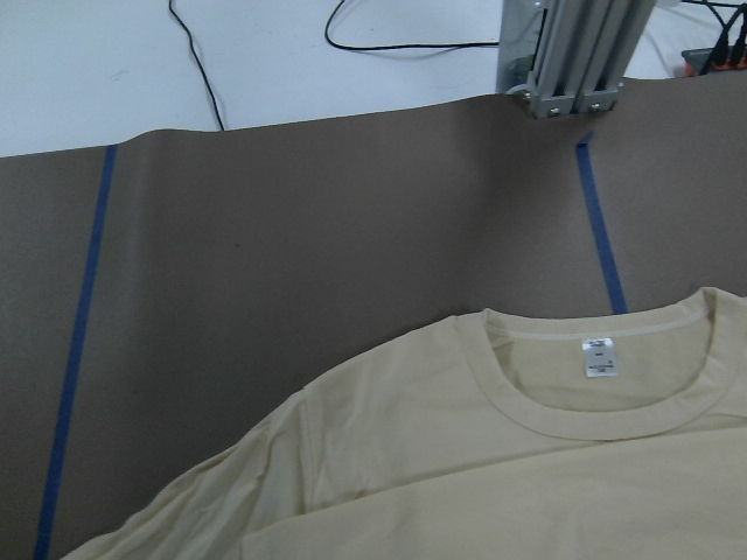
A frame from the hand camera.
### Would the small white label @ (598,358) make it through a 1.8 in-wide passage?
yes

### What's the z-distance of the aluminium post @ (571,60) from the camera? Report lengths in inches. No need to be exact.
15 in

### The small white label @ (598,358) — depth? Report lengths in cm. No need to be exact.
36 cm

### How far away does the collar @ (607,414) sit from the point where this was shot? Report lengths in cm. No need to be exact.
35 cm

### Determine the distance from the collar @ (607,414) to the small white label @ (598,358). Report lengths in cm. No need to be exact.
4 cm

